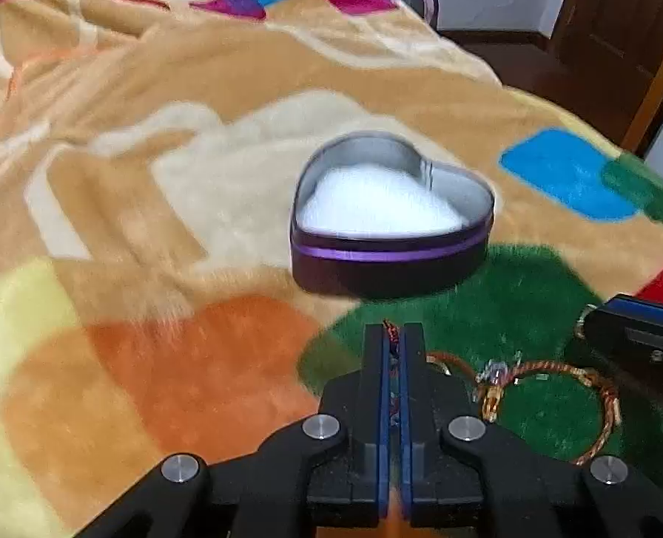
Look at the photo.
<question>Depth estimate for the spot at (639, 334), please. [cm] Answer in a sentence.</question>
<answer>The depth of the spot at (639, 334) is 14.6 centimetres.</answer>
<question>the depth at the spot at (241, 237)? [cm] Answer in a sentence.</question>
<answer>From where the picture was taken, the spot at (241, 237) is about 23.6 centimetres away.</answer>
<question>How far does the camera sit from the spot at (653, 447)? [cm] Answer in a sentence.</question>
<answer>The depth of the spot at (653, 447) is 15.3 centimetres.</answer>
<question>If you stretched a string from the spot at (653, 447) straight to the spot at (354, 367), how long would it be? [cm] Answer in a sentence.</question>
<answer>Between the spot at (653, 447) and the spot at (354, 367), the distance is 13.9 centimetres.</answer>
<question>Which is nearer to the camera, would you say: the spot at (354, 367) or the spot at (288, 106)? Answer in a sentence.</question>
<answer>Between the spot at (354, 367) and the spot at (288, 106), the one that comes first in depth is the spot at (354, 367).</answer>
